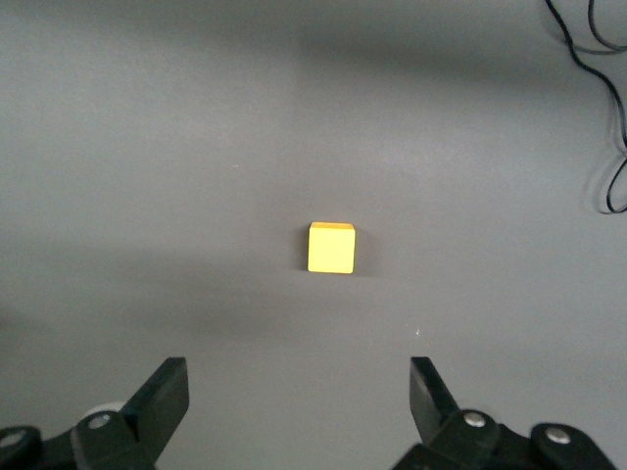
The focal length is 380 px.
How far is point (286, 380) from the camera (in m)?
0.50
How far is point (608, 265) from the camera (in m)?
0.47
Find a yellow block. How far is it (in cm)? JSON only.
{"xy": [331, 240], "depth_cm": 41.6}
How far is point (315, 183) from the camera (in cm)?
46.1
